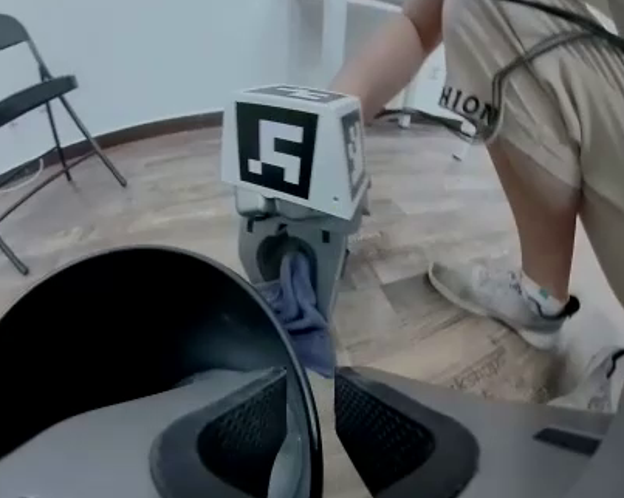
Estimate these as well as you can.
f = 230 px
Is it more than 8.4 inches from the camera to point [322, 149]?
No.

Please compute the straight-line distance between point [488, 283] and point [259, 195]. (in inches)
18.2 inches.

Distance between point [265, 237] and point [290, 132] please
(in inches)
4.0 inches.

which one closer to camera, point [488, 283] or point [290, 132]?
Point [290, 132].

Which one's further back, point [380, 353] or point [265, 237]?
Point [380, 353].

